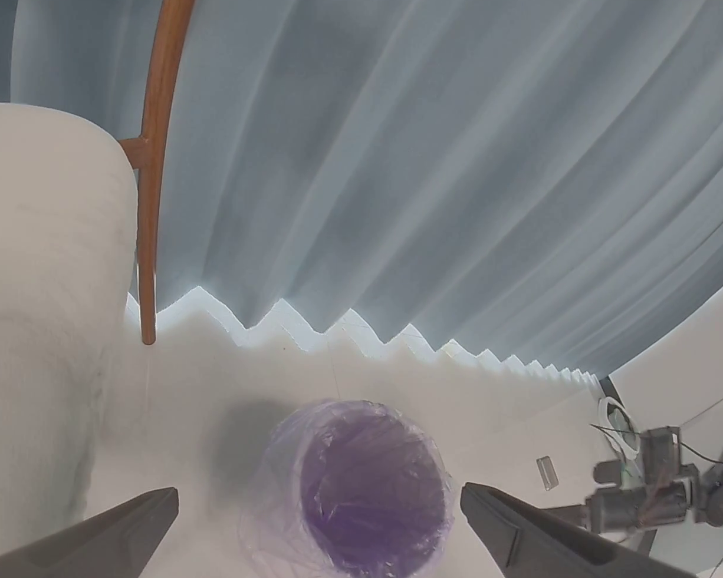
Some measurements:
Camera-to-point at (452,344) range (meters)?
Estimated at 1.087m.

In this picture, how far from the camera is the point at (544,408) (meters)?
Estimated at 1.193m.

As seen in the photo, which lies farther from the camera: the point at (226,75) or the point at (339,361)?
The point at (339,361) is further away.

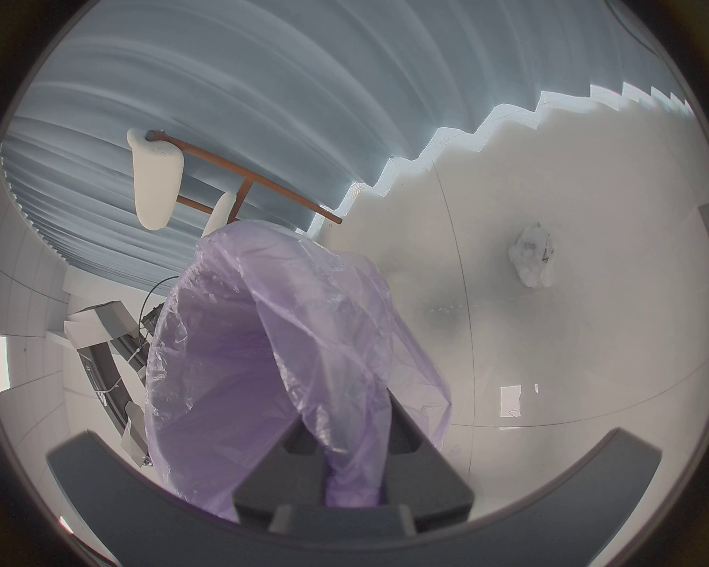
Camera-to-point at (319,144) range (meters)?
Estimated at 0.484m.

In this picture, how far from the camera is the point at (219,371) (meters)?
Estimated at 0.162m.

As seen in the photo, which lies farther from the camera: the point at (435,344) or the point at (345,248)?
The point at (345,248) is further away.

